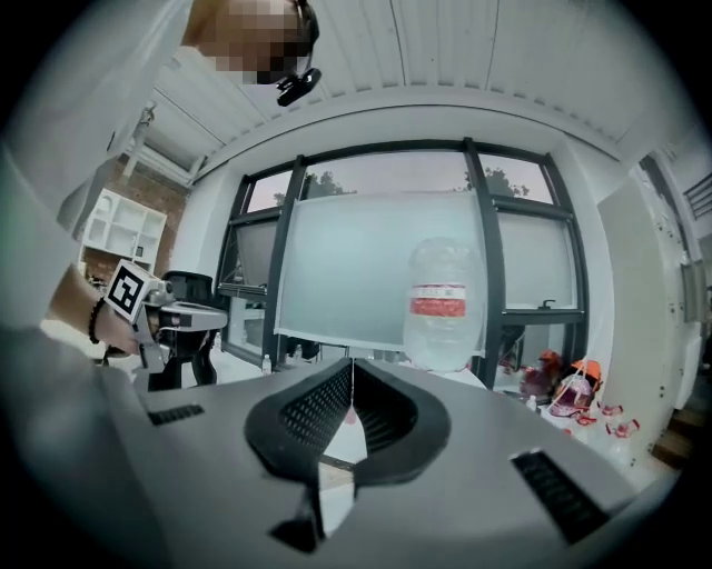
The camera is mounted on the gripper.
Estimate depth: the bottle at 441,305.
49.1 centimetres or so.

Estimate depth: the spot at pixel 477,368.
94.5 centimetres or so.

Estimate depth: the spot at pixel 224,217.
166.9 centimetres or so.

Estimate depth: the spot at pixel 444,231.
115.1 centimetres or so.

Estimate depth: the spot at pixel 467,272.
47.5 centimetres or so.

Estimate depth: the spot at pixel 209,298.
80.3 centimetres or so.

